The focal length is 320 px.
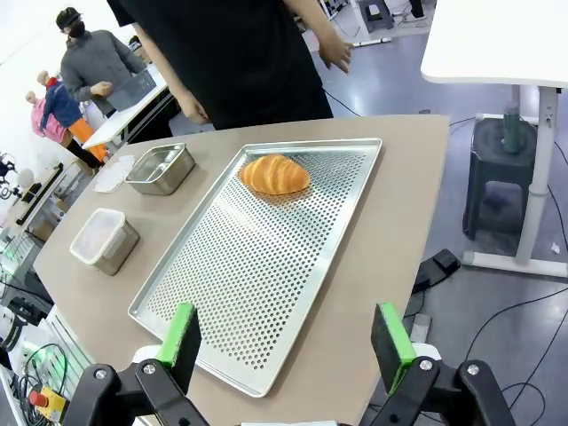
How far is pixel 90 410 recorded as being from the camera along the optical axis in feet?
0.234

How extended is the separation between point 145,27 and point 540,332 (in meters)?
1.569

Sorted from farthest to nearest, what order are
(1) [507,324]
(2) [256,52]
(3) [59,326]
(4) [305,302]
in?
(1) [507,324] → (3) [59,326] → (2) [256,52] → (4) [305,302]

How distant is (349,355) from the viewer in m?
0.305

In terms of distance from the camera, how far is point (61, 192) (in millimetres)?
3101

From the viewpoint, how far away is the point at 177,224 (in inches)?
23.62

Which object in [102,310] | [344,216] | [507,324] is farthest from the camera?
[507,324]

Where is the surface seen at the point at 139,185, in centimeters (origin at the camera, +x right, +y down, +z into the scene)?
(-34.6, -8.2, 71.2)

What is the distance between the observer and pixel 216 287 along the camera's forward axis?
0.445 metres

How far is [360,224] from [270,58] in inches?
21.48

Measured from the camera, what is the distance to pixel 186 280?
482 mm

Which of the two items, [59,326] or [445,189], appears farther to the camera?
[445,189]

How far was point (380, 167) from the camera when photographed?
45.9 centimetres

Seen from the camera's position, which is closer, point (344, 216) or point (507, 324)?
point (344, 216)

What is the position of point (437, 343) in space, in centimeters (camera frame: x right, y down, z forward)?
(56.2, 45.3, 102.4)

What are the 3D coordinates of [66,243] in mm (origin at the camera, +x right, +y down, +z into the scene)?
(-682, 76, 840)

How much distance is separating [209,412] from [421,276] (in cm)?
106.9

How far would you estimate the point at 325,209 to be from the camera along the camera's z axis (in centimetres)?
44.9

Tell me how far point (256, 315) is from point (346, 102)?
2243 mm

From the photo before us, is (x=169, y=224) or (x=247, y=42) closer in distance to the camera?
(x=169, y=224)

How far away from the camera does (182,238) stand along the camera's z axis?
557 millimetres

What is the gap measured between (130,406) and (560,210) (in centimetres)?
159.2

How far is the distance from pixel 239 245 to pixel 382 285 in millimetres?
228
